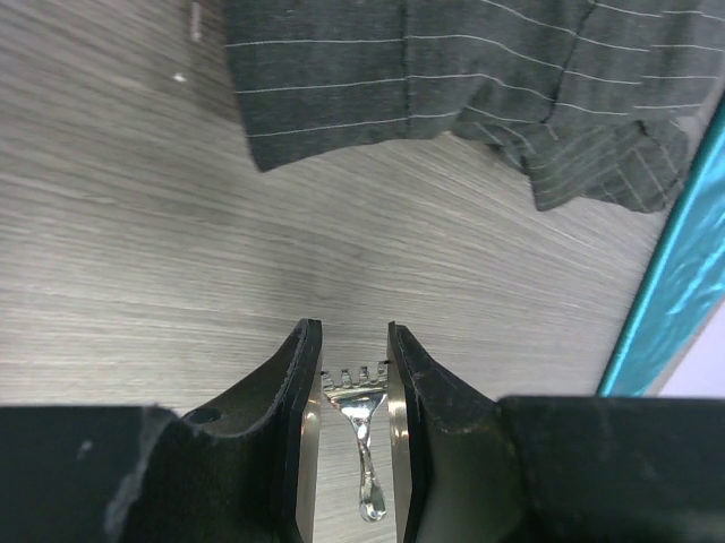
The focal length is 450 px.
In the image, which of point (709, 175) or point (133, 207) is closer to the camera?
point (133, 207)

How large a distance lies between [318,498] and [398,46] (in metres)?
0.286

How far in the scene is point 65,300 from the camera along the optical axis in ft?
0.513

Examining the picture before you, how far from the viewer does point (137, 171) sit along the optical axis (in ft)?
0.493

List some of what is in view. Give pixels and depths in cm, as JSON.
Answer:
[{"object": "silver fork", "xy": [363, 417], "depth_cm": 17.8}]

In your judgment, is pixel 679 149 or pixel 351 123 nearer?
pixel 351 123

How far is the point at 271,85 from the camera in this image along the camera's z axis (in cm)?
12.0

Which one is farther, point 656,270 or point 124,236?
point 656,270

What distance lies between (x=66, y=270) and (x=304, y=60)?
0.108 meters

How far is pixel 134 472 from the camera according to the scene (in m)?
0.032

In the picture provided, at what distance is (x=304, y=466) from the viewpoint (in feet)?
0.316

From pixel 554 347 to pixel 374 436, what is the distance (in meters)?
0.203

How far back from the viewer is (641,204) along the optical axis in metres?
0.259

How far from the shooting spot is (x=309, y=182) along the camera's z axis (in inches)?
7.47

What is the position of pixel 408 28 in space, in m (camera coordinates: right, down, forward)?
(0.013, -0.072, 0.130)

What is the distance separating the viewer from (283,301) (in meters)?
0.211

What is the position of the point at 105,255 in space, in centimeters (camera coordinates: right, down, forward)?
(-9.2, -0.7, 15.7)

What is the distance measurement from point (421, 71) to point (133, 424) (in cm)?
12.9
